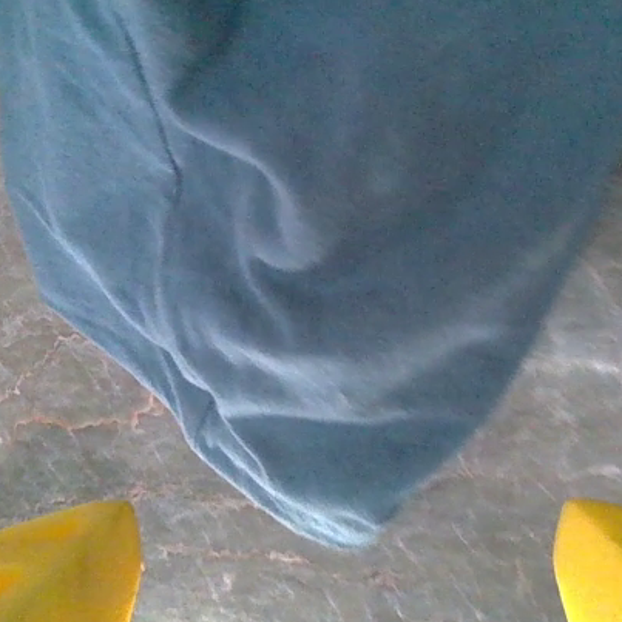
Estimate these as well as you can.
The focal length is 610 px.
- whats the distance gripper tips -> the cloth at [309, 165]
(Unit: centimetres) Reply in plain English.
- The cloth at [309, 165] is located 6.1 centimeters from the end effector's fingertips.
